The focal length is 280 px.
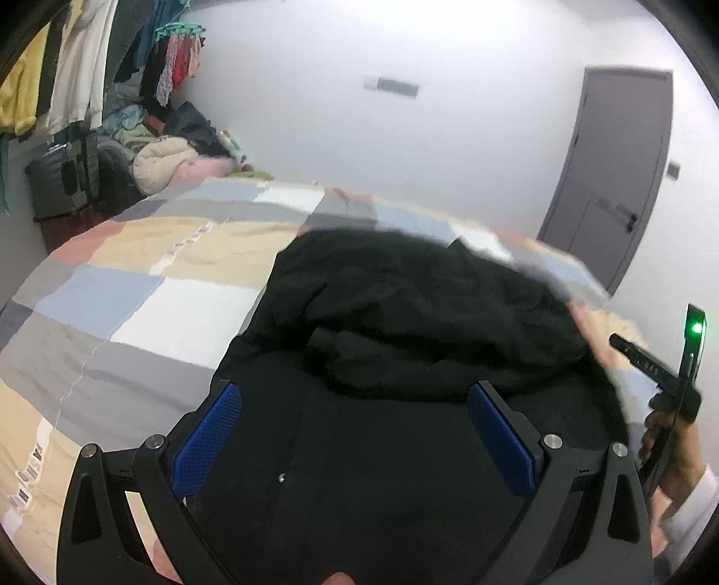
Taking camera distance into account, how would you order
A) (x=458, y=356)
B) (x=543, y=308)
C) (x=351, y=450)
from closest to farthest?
(x=351, y=450)
(x=458, y=356)
(x=543, y=308)

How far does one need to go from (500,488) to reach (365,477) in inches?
4.75

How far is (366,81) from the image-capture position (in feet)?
4.32

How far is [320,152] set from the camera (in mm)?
1618

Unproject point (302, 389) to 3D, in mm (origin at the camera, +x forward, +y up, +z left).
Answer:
(257, -84, 49)

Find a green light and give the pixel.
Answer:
(697, 328)

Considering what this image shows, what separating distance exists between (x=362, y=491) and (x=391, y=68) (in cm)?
192.8

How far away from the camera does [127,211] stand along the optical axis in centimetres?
59.6

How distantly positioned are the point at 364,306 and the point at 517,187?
198.5 cm

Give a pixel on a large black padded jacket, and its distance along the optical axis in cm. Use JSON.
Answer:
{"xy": [405, 324], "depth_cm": 24.7}

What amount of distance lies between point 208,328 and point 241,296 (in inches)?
3.14

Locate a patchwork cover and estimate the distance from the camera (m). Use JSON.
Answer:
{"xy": [148, 288], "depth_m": 0.362}

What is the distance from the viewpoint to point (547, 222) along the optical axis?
1.71 meters

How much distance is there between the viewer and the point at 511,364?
0.846 ft

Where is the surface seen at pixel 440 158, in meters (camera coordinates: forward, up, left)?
(1.586, 0.946, -0.572)

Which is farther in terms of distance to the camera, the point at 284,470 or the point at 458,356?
the point at 458,356

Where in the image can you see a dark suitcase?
(59, 180)

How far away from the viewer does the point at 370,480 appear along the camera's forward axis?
7.28 inches

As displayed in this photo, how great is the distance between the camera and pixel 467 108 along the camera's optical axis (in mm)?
1352

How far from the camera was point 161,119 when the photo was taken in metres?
1.15

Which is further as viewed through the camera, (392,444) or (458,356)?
(458,356)
